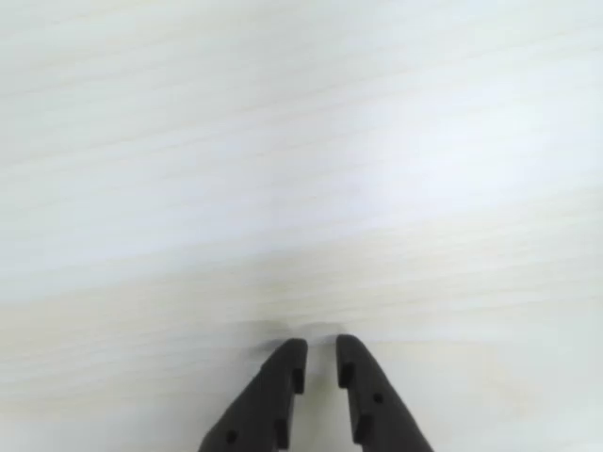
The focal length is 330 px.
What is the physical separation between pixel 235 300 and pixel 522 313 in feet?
0.374

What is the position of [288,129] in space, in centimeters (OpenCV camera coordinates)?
(0.6, -4.8, 13.4)

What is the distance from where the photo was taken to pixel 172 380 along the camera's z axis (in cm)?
13.8

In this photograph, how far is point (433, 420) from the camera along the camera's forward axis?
5.19 inches

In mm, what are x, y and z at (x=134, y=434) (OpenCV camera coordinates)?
(-60, 80, 140)

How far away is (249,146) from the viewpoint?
0.134 m

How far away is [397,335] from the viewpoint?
0.435 feet

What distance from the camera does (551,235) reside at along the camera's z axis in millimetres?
127

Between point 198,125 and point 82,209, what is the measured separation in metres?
0.061

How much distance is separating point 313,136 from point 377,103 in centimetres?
2.8

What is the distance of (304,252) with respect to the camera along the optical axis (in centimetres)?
13.4

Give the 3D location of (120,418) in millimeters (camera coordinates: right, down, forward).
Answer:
(-66, 73, 140)

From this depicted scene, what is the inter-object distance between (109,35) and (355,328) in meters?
0.160

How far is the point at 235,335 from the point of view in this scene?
0.136 metres

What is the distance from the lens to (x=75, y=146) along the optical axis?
139 mm

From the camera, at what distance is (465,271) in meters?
0.130

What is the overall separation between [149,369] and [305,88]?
0.134m

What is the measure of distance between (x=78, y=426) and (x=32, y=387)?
0.087ft
